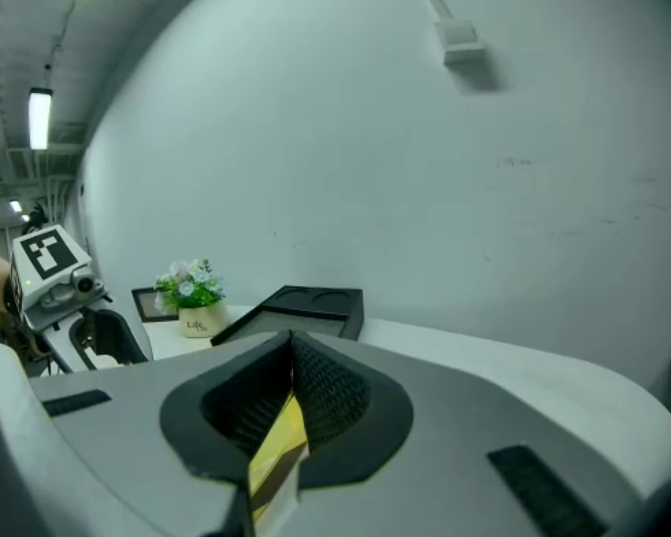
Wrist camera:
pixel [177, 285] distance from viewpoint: 38.8 centimeters
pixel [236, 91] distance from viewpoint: 43.4 centimeters
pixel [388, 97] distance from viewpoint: 35.1 centimeters
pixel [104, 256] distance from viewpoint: 127.2 centimeters
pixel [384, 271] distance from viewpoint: 47.6 centimeters
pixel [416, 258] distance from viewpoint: 44.4 centimeters
